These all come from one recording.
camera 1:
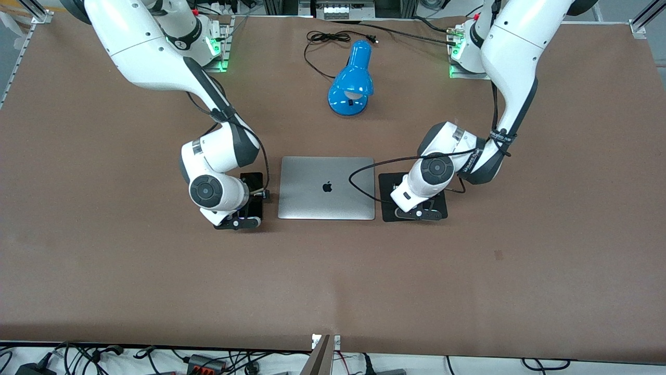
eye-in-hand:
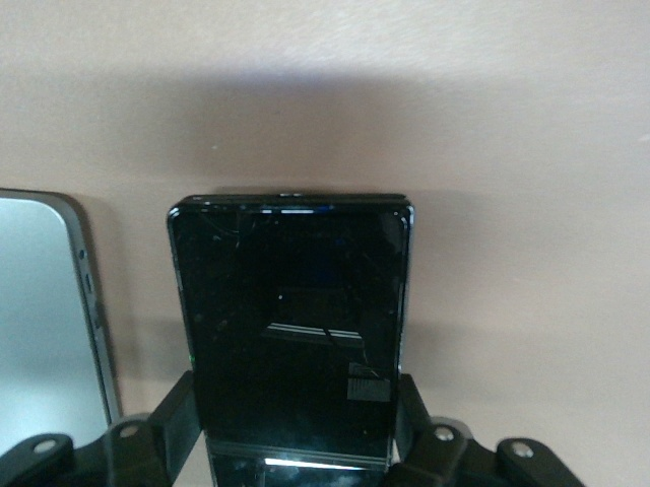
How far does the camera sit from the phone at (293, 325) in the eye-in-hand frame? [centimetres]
roughly 12.8 centimetres
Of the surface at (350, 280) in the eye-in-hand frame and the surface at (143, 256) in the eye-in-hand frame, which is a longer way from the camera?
the surface at (143, 256) in the eye-in-hand frame
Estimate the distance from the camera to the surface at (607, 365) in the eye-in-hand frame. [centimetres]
roughly 16.3 centimetres
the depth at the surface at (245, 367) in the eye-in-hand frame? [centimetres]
roughly 13.5 centimetres
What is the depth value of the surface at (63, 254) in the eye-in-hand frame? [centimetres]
roughly 13.8 centimetres
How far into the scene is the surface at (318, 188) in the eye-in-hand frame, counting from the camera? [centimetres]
roughly 13.7 centimetres
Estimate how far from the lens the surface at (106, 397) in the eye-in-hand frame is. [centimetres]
roughly 16.7 centimetres
